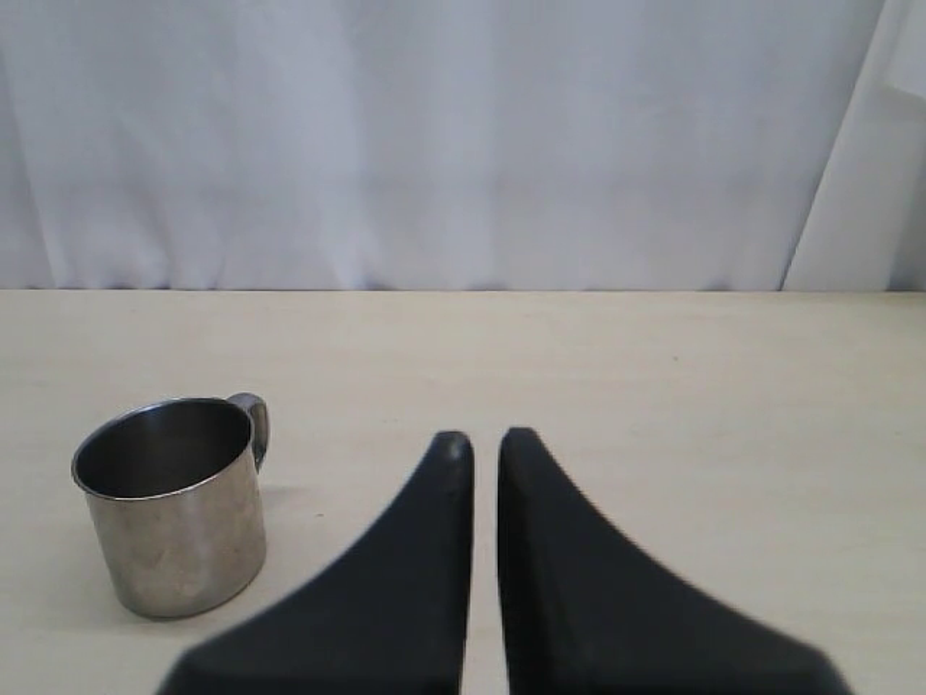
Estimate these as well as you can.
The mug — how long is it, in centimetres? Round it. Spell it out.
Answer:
Eleven centimetres.
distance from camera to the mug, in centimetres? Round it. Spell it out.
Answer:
Forty centimetres.
